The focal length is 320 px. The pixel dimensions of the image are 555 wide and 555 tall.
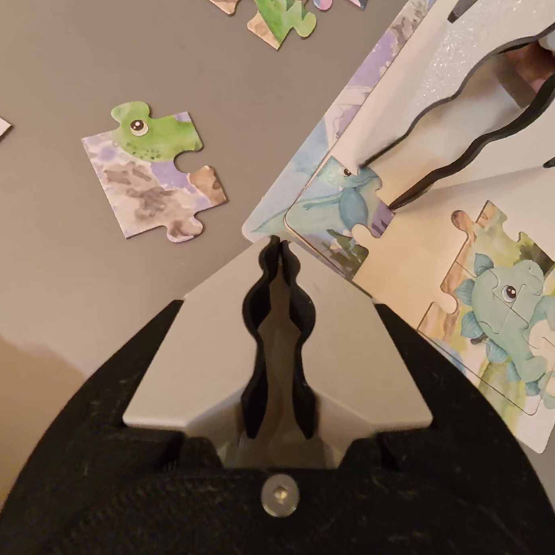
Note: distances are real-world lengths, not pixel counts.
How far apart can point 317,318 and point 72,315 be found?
10.2cm

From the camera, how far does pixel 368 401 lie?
68 mm

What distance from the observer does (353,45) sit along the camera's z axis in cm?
17.6

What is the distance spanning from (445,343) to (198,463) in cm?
15.9

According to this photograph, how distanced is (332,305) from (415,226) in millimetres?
108

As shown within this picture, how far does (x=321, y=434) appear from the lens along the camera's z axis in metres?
0.076

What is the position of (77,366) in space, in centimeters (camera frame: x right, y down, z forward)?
(-7.9, 3.6, 13.1)

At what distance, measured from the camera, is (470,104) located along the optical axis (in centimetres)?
19.3

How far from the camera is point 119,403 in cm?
6.9

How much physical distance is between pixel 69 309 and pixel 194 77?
0.117 m

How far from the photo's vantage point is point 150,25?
14.9 centimetres

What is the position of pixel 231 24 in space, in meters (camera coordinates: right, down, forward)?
(-0.022, -0.124, 0.159)

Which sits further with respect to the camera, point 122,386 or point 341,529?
point 122,386

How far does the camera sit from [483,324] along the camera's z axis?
0.183 meters

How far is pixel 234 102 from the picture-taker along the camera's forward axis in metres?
0.157

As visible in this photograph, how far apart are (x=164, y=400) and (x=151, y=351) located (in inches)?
0.62

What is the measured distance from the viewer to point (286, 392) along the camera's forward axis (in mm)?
151

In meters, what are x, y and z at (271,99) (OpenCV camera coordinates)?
(-0.003, -0.089, 0.162)

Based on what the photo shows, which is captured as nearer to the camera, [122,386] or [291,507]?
[291,507]

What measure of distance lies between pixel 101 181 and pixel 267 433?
0.132 metres
